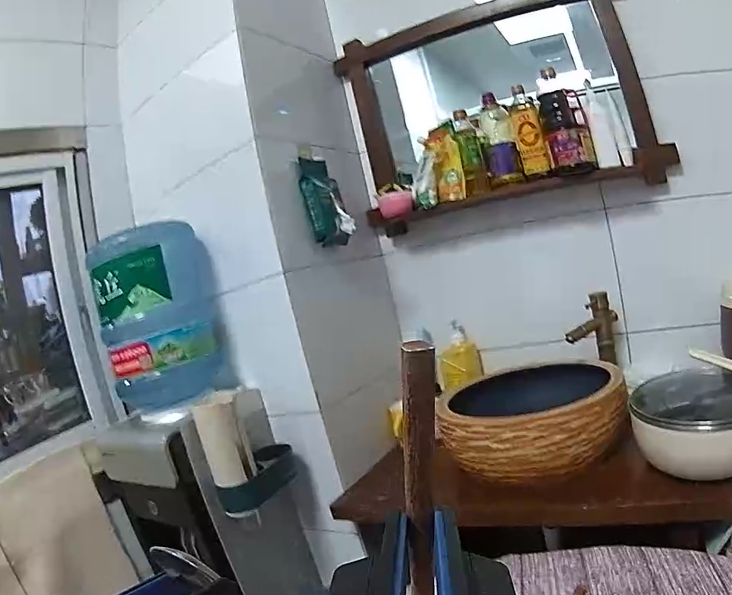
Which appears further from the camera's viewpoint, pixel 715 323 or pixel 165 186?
pixel 165 186

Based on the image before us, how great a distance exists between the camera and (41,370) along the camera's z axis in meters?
1.018

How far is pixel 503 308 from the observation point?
1182 millimetres

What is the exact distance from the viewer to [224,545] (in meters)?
0.881

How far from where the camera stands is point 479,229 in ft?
3.899

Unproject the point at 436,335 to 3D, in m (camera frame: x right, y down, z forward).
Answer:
(0.188, 0.102, 1.285)

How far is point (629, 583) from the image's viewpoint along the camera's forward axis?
44.3 centimetres

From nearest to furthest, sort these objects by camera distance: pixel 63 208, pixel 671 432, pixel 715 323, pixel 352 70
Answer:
pixel 671 432
pixel 715 323
pixel 63 208
pixel 352 70

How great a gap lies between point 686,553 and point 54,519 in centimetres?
123.8

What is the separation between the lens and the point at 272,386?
1058 millimetres

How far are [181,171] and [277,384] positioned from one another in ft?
1.912

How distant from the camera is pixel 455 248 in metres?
1.227

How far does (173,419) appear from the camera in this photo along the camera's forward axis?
2.988 ft

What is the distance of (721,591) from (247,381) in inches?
39.98

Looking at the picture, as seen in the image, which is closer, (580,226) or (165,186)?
(580,226)

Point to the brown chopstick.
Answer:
[418, 560]

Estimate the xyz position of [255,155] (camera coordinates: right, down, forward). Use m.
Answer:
(-0.239, -0.310, 0.991)

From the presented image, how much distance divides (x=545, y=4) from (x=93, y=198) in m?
1.243
